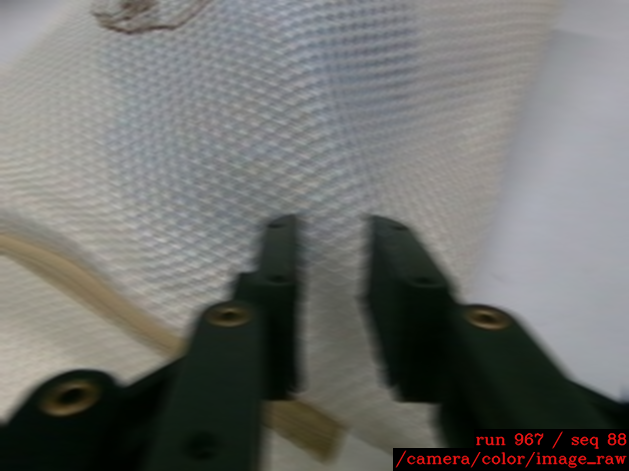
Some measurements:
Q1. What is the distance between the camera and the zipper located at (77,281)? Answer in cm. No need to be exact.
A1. Approx. 14 centimeters

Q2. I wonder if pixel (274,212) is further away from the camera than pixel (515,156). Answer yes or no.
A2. No

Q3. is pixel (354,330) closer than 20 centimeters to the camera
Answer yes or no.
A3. Yes

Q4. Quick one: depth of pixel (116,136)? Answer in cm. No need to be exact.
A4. Approx. 16 centimeters

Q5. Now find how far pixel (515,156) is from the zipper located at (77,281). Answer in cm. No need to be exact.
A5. Approx. 18 centimeters

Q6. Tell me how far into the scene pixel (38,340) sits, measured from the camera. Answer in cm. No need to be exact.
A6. Approx. 14 centimeters

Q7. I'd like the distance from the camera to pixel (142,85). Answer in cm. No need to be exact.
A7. Approx. 16 centimeters

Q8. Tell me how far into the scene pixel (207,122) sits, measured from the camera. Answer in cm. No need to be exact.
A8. Approx. 14 centimeters

